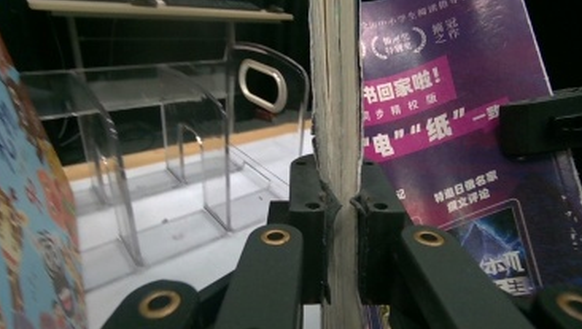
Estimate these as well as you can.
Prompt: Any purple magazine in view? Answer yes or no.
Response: yes

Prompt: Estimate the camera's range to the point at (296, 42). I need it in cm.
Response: 247.2 centimeters

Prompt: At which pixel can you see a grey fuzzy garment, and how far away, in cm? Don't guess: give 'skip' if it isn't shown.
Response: skip

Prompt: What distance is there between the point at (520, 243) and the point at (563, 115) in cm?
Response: 6.1 centimeters

